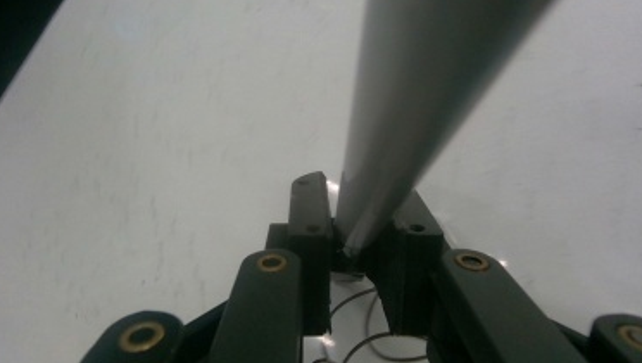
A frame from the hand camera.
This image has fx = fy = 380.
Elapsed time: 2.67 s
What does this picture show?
A black robotic gripper with brass-coloured rings at its joints is seen over a scuffed whitish surface, with a smooth grey rod-like object at its jaws and thin dark wires beyond.
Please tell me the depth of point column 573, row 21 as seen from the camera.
roughly 0.114m
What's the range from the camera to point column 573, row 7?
roughly 0.116m
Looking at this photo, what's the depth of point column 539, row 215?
roughly 0.101m
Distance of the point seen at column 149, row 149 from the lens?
roughly 0.187m
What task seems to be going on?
Gripping or handling a grey rod
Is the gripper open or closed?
Partly open, around a grey rod
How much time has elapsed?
2.67 s
